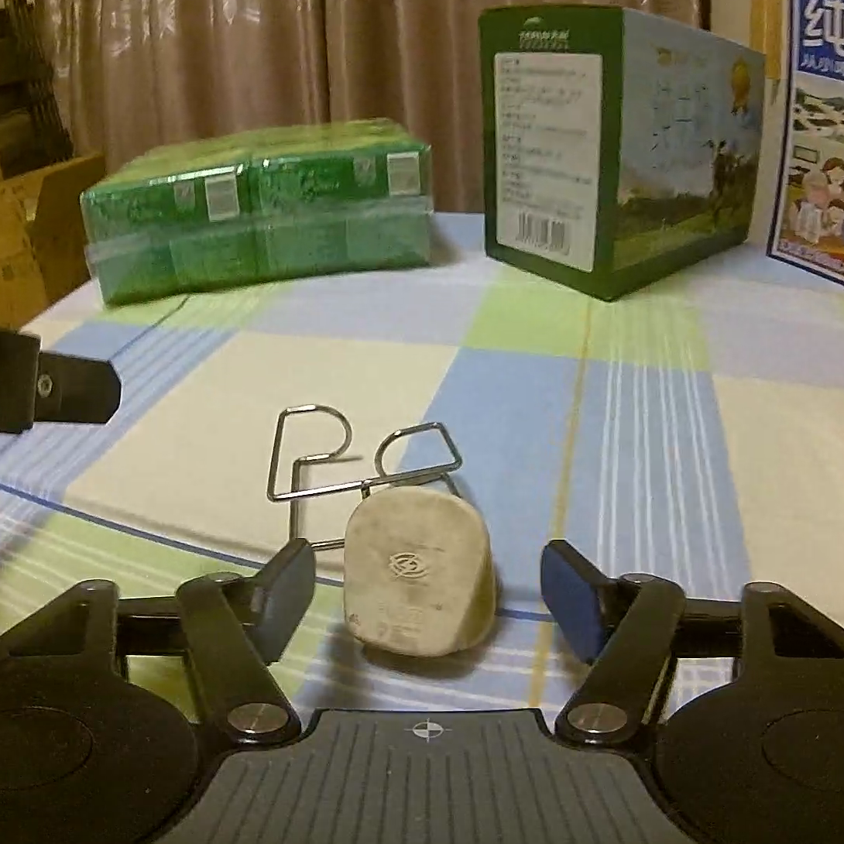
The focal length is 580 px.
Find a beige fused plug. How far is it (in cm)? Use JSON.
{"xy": [417, 567], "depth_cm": 16.5}
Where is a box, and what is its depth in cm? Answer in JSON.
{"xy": [623, 123], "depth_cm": 31.6}
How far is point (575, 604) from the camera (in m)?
0.106
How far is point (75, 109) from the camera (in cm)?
139.1
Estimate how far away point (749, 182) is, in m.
0.470
